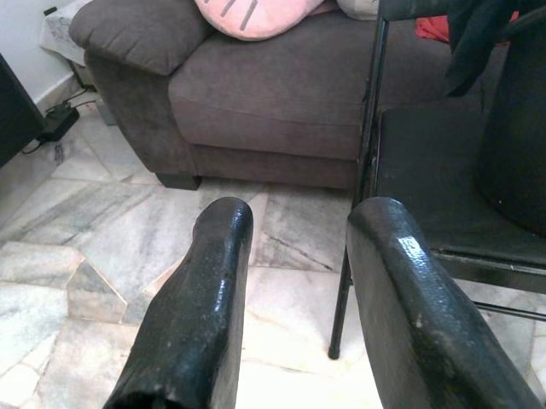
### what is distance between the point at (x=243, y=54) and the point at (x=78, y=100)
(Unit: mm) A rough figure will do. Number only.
1069

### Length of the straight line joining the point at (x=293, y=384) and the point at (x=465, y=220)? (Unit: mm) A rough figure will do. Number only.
465

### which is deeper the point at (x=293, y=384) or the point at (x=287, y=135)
point at (x=287, y=135)

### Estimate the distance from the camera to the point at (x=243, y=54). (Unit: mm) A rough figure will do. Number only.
772

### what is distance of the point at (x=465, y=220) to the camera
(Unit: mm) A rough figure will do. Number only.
451

